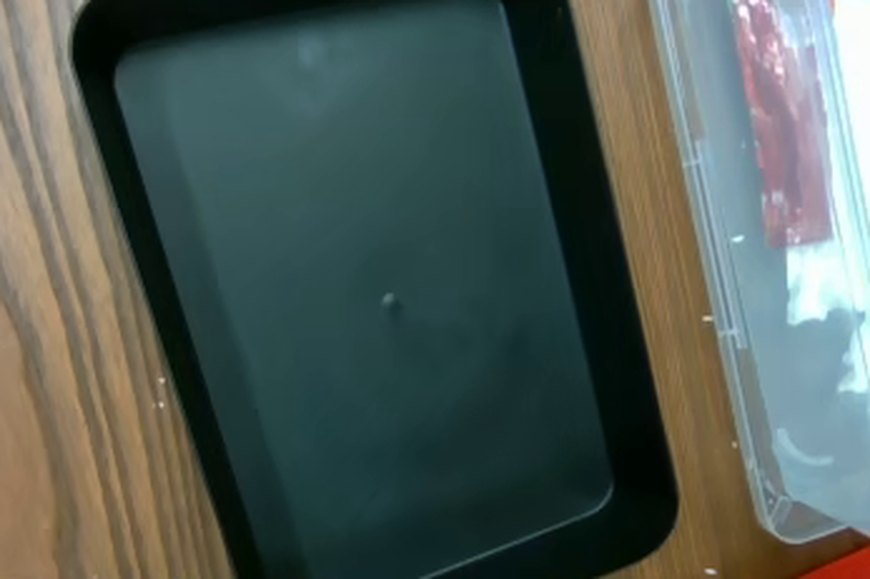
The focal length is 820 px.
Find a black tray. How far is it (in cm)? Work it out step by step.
Position in the image: (334, 91)
Edge pixels: (166, 351), (614, 213)
Size in pixels = sqrt((614 - 166)**2 + (351 - 213)**2) = 469 px
Physical size ~ 19.5 cm
Depth = focal length * physical size / size in pixels = 820 * 19.5 / 469 = 34.1 cm
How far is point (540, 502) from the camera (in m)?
0.380
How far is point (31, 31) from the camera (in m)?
0.303
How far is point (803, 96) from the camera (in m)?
0.380
